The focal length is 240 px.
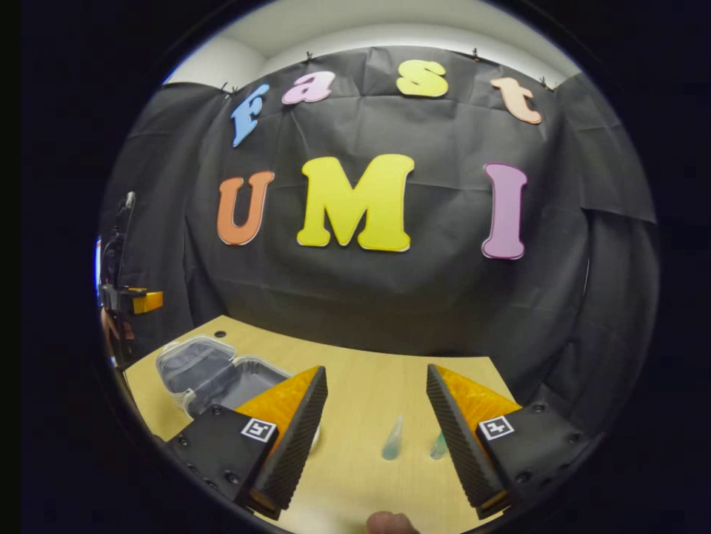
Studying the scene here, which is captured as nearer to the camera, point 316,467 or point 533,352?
point 316,467

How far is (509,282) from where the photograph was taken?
648 mm

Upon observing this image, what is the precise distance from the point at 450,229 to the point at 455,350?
441mm

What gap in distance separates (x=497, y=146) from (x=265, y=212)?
2.794 feet

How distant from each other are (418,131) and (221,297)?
106.0 cm

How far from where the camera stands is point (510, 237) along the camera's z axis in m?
0.621

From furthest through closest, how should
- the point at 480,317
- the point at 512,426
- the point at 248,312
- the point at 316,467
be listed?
the point at 248,312 → the point at 480,317 → the point at 316,467 → the point at 512,426

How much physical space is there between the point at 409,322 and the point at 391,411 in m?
0.334

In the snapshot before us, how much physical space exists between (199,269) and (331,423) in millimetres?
973

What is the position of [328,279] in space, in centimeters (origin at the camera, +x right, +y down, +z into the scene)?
(-8.7, 4.3, 78.4)

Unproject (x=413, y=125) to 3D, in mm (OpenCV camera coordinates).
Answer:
(181, -540, 670)

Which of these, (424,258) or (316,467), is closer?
(316,467)

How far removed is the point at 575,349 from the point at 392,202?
957 millimetres

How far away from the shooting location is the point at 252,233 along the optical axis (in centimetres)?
88.0

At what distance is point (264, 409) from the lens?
8.7 centimetres

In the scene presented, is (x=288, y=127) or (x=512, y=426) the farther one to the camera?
(x=288, y=127)

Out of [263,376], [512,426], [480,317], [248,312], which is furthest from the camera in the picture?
[248,312]

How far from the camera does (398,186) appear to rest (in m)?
0.698

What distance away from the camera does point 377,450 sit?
338mm

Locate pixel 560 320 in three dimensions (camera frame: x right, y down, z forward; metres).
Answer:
(0.732, 0.193, 0.622)

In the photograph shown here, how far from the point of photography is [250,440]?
57mm

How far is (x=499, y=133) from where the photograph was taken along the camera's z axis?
0.593 m

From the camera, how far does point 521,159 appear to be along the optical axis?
23.04 inches
